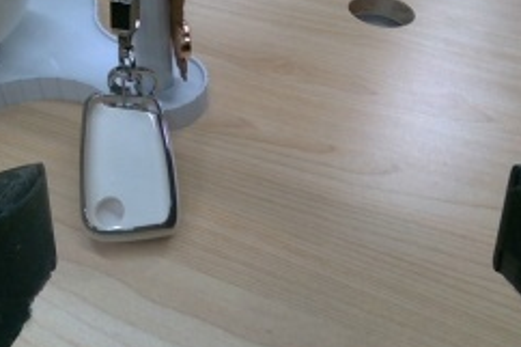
The key fob near <128, 154> is approximately 0.038 m in width.
From where the picture was taken, the key fob near <128, 154> is about 0.204 m away.
The estimated depth of the white stand near <50, 63> from the camera is 0.268 m.
The overall length of the key fob near <128, 154> works out to 0.066 m.
